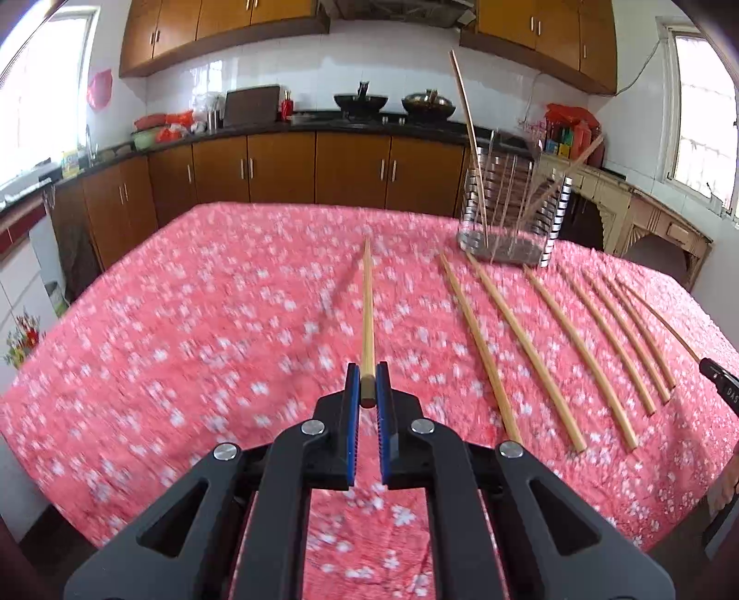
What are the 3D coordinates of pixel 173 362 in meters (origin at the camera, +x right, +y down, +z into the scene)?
(-0.139, 0.044, 0.166)

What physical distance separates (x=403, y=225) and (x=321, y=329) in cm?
24.9

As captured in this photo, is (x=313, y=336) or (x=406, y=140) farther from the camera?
(x=406, y=140)

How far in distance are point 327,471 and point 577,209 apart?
6.096 ft

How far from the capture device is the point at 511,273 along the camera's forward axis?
0.316m

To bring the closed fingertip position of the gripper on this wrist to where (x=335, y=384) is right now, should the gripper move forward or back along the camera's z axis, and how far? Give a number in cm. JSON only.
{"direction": "forward", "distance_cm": 4.1}

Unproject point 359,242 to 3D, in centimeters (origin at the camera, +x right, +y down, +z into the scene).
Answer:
(-1.2, -7.1, 34.5)

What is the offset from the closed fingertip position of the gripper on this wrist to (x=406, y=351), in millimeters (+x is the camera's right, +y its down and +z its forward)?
(27, 2, 70)

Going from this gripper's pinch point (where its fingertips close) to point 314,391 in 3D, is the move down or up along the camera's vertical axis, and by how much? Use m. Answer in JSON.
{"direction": "down", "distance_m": 0.021}

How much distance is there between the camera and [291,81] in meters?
1.448

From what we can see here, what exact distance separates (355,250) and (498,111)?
1.945 meters

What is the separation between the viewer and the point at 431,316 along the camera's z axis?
0.772ft

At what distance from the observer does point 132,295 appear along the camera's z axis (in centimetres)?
22.0

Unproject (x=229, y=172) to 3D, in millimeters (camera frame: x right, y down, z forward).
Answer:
(-762, -700, 1315)

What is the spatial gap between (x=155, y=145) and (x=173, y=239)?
1.719 meters

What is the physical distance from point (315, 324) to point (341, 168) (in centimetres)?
130.0

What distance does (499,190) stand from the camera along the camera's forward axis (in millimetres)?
301

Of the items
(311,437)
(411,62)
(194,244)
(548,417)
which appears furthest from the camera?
(411,62)

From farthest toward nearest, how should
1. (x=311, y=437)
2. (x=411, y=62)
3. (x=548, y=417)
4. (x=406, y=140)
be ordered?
1. (x=411, y=62)
2. (x=406, y=140)
3. (x=548, y=417)
4. (x=311, y=437)

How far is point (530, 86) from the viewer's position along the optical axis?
1350mm

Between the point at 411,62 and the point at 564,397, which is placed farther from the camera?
the point at 411,62

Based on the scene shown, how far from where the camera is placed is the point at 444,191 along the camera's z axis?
137.0 cm

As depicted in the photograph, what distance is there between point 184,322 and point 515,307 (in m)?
0.303

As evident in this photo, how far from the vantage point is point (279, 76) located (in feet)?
4.666

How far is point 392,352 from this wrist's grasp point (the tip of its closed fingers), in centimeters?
7.0

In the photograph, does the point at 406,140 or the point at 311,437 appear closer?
the point at 311,437

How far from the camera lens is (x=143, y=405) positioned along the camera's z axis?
131 mm
